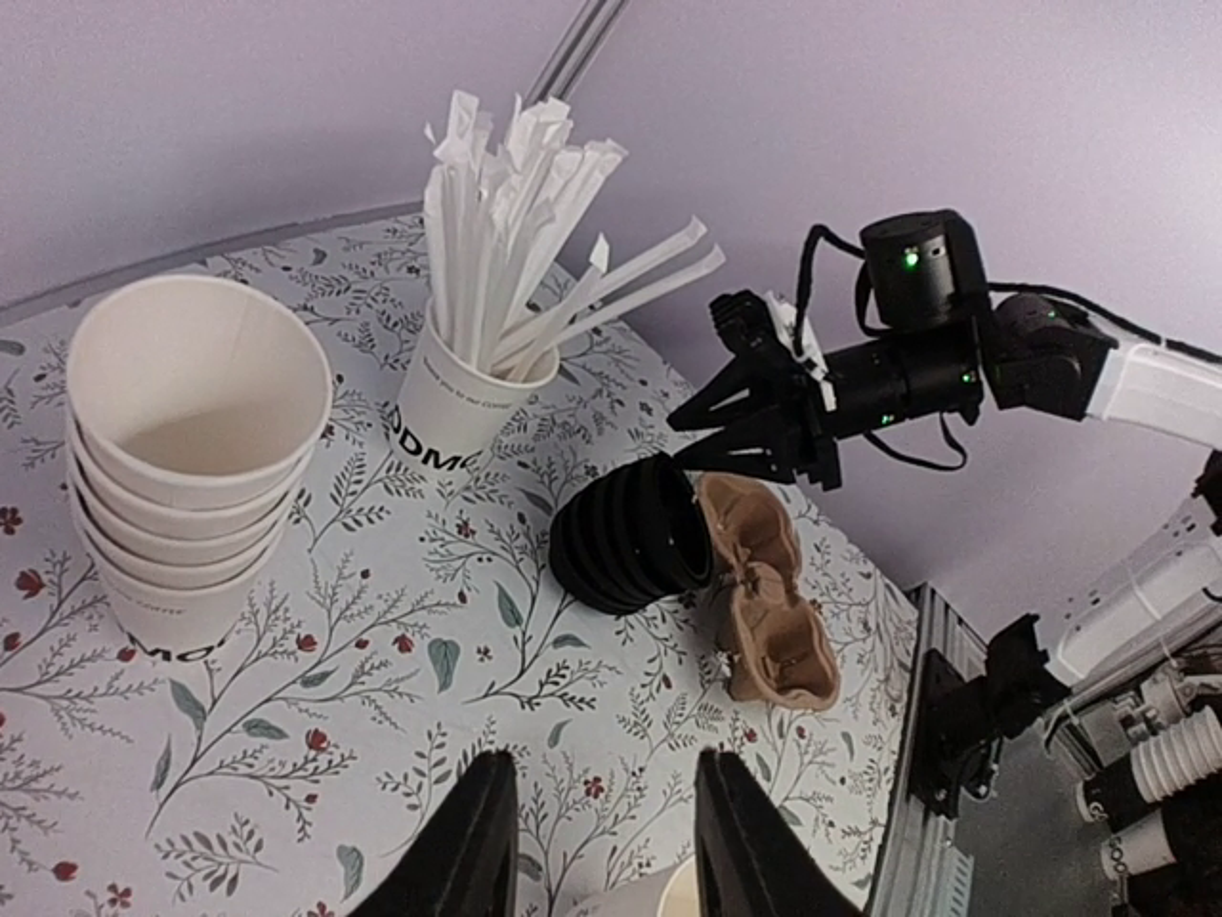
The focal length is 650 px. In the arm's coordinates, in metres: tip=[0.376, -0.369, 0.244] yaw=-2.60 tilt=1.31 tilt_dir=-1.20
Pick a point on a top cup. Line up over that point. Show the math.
Top cup: at (197, 377)
Going straight down, the gripper lands at: (328, 888)
Error right in the image ~ -0.117 m
Error up in the image ~ 0.138 m
Image right, in the arm's axes = (cos(yaw), sin(yaw)) = (cos(-2.60), sin(-2.60)) = (-0.857, -0.516)
Image up, in the arm's axes = (-sin(yaw), cos(yaw)) = (0.516, -0.857)
Move = error right * image right + error up * image up = -0.117 * (-0.857, -0.516) + 0.138 * (0.516, -0.857) = (0.171, -0.058) m
Target = tip + move = (0.376, -0.369) + (0.171, -0.058) = (0.547, -0.427) m
Distance to move = sqrt(0.171**2 + (-0.058)**2) = 0.181 m
Already lined up (within 0.02 m)? 0.181 >= 0.02, so no
